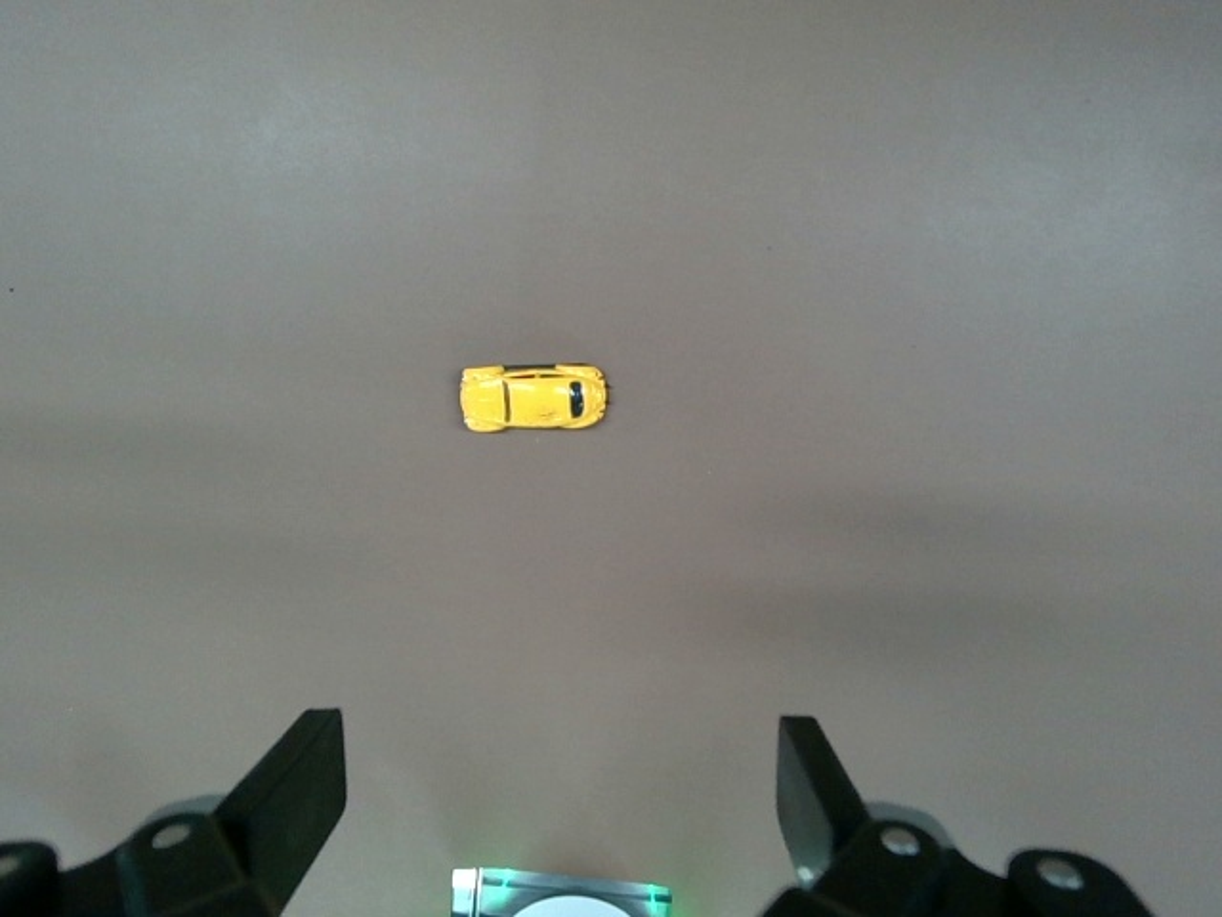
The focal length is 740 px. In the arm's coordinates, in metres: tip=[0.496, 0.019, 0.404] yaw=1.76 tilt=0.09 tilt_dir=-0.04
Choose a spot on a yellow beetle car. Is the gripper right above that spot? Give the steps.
Yellow beetle car: at (562, 396)
Spot straight below the gripper: (607, 431)
Offset right in the image: about -0.030 m
Offset up in the image: about 0.031 m
Image right, in the arm's axes = (cos(yaw), sin(yaw)) = (cos(1.76), sin(1.76)) = (-0.188, 0.982)
Image up, in the arm's axes = (-sin(yaw), cos(yaw)) = (-0.982, -0.188)
Move = offset right * image right + offset up * image up = -0.030 * (-0.188, 0.982) + 0.031 * (-0.982, -0.188) = (-0.025, -0.035) m
Goal = tip + move = (0.496, 0.019) + (-0.025, -0.035) = (0.471, -0.016) m
Distance to move = sqrt((-0.025)^2 + (-0.035)^2) = 0.043 m
Lined up (within 0.02 m)? 0.043 >= 0.02, so no
